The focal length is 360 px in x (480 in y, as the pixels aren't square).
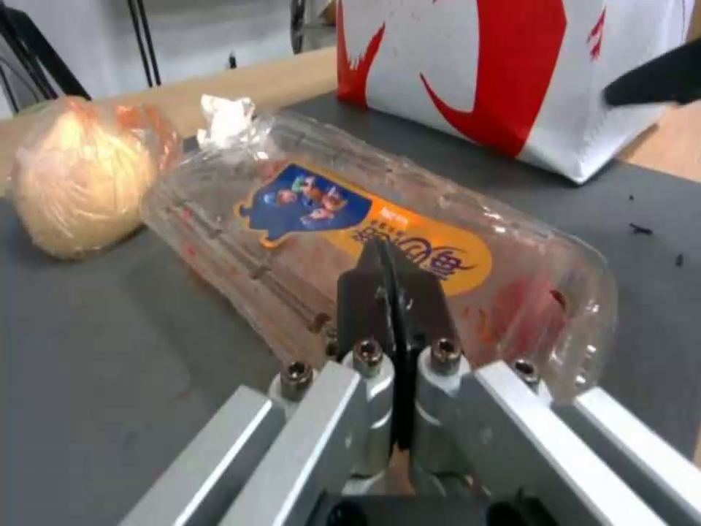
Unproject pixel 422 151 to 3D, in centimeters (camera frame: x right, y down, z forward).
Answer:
(6.2, -7.3, 30.3)

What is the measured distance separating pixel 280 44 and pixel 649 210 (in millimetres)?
3189

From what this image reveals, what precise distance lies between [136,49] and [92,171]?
8.601 feet

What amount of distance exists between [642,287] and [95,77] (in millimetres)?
2799

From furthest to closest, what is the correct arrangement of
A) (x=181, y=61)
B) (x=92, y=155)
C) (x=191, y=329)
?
1. (x=181, y=61)
2. (x=92, y=155)
3. (x=191, y=329)

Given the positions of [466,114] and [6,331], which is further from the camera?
[466,114]

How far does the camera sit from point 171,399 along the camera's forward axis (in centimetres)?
14.1

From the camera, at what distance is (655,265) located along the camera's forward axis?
186 millimetres

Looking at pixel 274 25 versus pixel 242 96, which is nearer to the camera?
pixel 242 96

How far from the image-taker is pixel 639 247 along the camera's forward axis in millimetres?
197

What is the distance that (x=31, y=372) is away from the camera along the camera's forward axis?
15.2cm

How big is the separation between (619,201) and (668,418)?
0.144 meters

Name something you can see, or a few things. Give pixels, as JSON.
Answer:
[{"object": "clear plastic tray", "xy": [321, 267]}]

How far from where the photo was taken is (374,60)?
0.340m

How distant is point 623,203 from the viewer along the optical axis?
9.05 inches

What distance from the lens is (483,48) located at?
0.251m

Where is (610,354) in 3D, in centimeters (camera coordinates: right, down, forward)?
(11.0, 2.9, 14.9)

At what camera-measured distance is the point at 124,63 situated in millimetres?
2263
